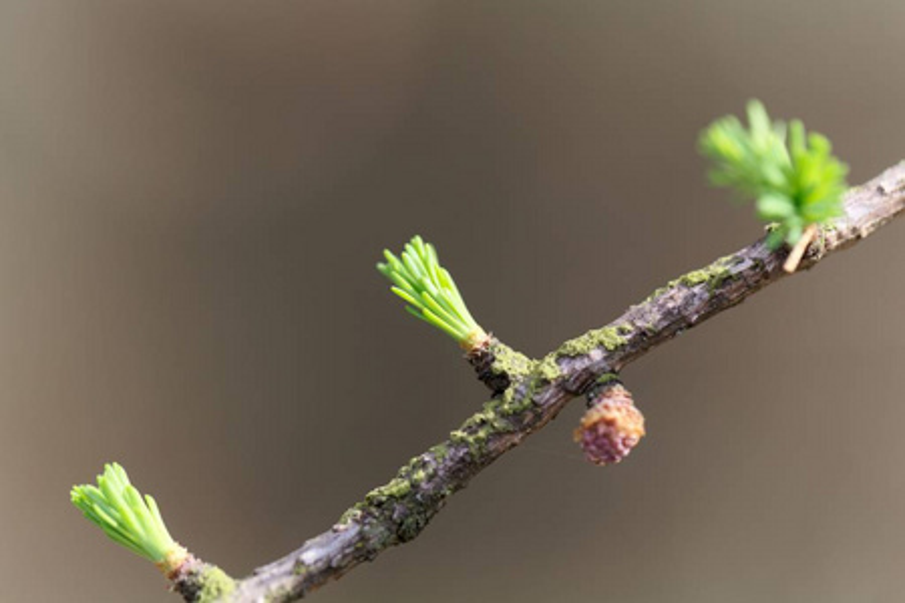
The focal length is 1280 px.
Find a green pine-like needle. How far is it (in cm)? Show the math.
Pixel: (777, 171)
Endpoints: (712, 123), (837, 216)
Apparent size = √((837 - 712)² + (216 - 123)²) = 156 px
Real size ≈ 1.6 cm
Distance = focal length × real size / apparent size = 1280 × 1.6 / 156 = 13.1 cm
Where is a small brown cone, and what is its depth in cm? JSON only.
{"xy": [610, 427], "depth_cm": 14.5}
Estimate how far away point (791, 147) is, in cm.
13.3
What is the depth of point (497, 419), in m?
0.148
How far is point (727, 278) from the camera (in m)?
0.149
